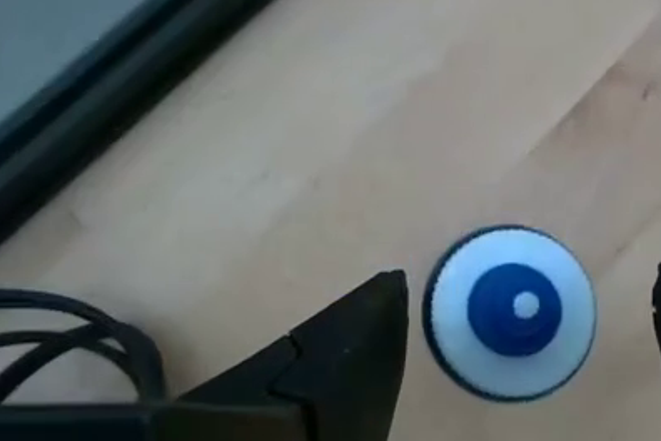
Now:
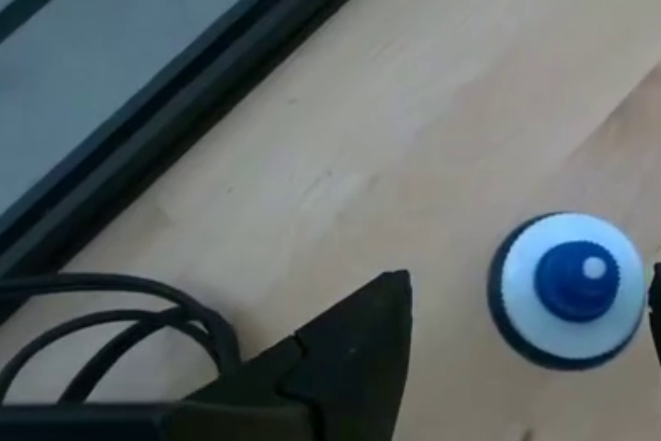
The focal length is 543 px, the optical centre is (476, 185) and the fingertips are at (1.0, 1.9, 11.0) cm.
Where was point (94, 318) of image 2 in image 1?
out of view
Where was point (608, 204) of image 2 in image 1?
[561, 211]
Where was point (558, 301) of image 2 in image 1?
[491, 335]
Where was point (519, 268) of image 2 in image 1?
[452, 293]
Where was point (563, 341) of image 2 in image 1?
[500, 377]
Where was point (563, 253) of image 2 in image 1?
[496, 279]
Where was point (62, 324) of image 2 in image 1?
out of view
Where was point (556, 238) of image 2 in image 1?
[492, 260]
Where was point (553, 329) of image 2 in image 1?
[489, 365]
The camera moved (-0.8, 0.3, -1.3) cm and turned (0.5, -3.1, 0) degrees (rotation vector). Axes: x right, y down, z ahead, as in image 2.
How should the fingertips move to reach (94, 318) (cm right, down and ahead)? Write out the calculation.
Match in image 1: out of view, so can't triangulate
Estimated depth ≈ 18.6 cm
Right of the camera ≈ -13.3 cm
Down from the camera ≈ 4.6 cm
From the fingertips = (right, down, depth) - fingertips = (-13.3, 4.6, 18.6) - (1.0, 1.9, 11.0) = (-14.3, 2.7, 7.6) cm
Between the fingers? no
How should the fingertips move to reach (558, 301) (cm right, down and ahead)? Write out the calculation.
Match in image 1: (491, 335)
Lens distortion: small
Without the rotation = (491, 335) rotated by (-0.5, 3.1, 0) degrees = (521, 341)
Disparity in y = 341 - 301 = 40 px
Pixels from centre = 341 - 185 = 156 px
Depth = (focal length × move down - pixels from centre × move ahead) / disparity = (543 × 0.3 - 156 × (-1.3)) / 40 = (162.9 - (-202.8)) / 40 = 365.7 / 40 = 9.1 cm
Right of the camera = (x - centre x) × depth / focal length = (558 - 476) × 9.1 / 543 = 1.4 cm
Down from the camera = (y - centre y) × depth / focal length = (301 - 185) × 9.1 / 543 = 1.9 cm
From the fingertips = (right, down, depth) - fingertips = (1.4, 1.9, 9.1) - (1.0, 1.9, 11.0) = (0.4, 0.0, -1.9) cm
Between the fingers? yes
